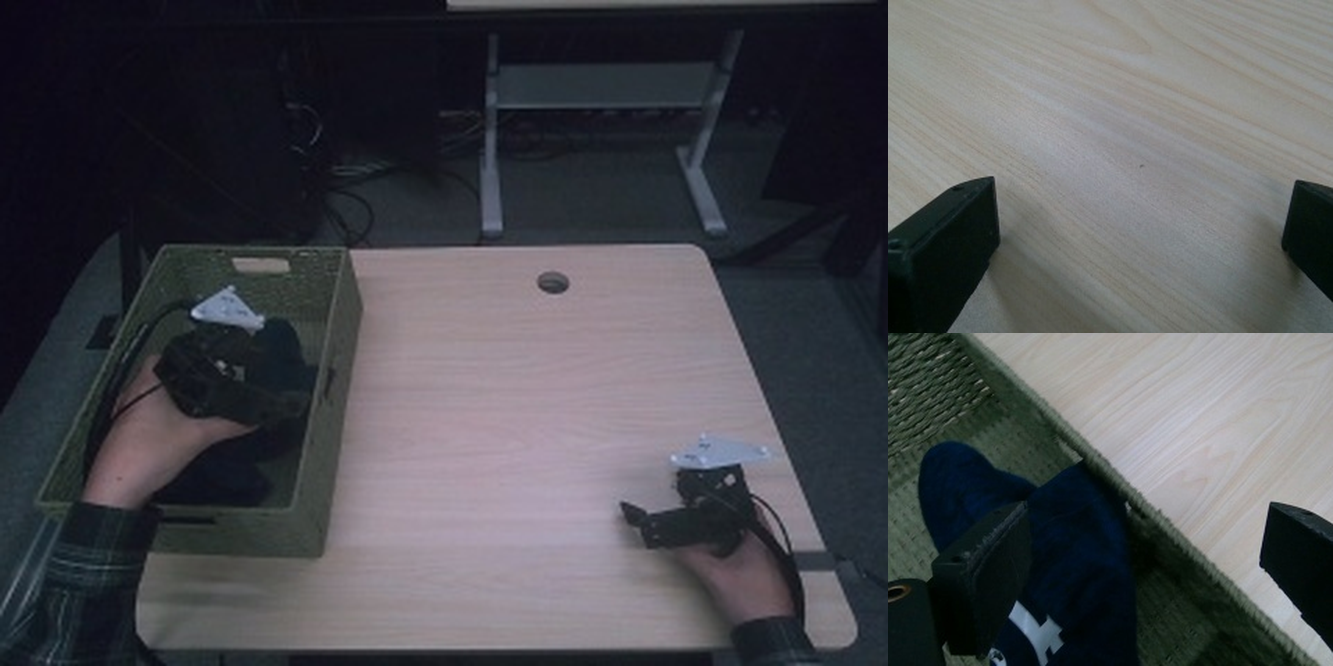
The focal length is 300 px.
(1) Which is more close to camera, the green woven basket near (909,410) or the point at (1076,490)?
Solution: The point at (1076,490).
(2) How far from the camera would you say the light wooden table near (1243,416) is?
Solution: Roughly 31.4 cm.
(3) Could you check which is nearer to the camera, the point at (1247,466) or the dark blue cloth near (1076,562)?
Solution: The dark blue cloth near (1076,562).
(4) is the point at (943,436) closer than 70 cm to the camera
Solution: Yes.
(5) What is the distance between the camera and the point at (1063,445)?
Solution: Roughly 22.8 cm.
